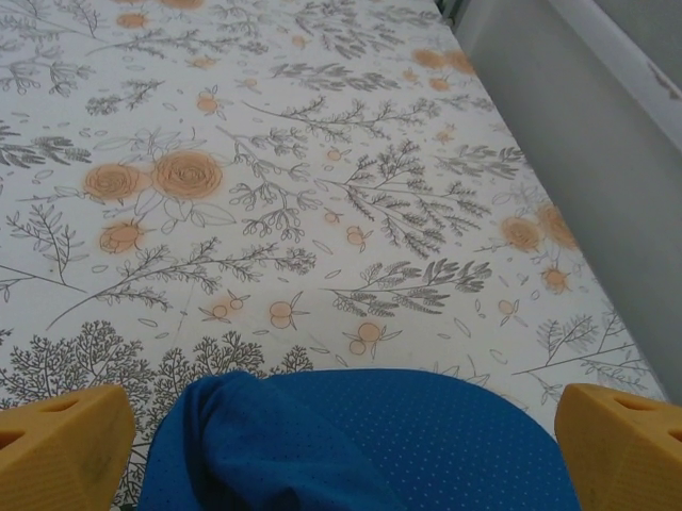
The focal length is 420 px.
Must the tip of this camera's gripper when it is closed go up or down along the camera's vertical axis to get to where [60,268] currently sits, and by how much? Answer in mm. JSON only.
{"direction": "up", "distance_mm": 27}

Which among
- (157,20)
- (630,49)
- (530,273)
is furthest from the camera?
(630,49)

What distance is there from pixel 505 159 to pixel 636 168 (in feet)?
0.43

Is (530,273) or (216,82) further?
(216,82)

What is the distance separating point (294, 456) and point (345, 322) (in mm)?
89

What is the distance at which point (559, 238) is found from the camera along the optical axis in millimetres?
297

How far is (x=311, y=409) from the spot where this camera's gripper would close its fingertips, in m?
0.08

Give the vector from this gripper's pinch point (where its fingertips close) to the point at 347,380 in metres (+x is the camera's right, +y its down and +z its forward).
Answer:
(0.002, 0.023, 0.095)

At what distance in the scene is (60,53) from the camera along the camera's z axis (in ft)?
0.93

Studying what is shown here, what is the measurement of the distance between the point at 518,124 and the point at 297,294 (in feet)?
1.27

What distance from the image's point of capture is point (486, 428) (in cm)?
18.0

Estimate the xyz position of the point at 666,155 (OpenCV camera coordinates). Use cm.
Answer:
(26.7, -8.1, 34.2)

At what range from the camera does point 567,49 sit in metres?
0.42

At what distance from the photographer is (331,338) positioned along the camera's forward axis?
21.6 cm

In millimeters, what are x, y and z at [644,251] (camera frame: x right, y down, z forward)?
(262, -2, 360)

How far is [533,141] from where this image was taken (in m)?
0.46

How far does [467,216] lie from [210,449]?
0.22 metres

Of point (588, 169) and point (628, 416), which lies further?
point (588, 169)

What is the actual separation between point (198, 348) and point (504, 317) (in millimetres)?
172

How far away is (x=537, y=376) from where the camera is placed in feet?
0.76

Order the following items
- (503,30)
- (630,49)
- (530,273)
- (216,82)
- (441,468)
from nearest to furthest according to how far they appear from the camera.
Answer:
(441,468) < (530,273) < (216,82) < (630,49) < (503,30)

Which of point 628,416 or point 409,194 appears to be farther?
point 409,194

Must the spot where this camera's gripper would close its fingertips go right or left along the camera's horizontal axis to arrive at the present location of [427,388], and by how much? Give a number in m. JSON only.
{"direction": "right", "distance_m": 0.040}

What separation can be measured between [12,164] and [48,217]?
43 mm

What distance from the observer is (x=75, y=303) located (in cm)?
19.6

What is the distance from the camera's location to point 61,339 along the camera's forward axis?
0.19 metres

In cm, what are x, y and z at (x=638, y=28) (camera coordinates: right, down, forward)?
(25.8, -19.7, 36.2)
